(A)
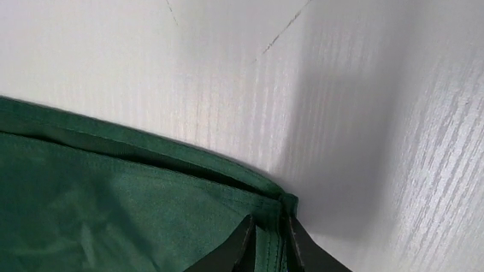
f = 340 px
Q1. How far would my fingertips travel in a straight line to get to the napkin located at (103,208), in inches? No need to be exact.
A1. 4 in

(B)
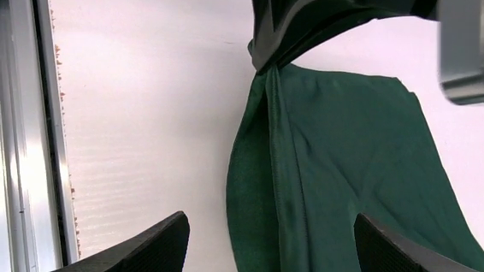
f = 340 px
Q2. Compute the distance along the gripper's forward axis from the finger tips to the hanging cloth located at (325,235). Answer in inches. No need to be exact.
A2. 2 in

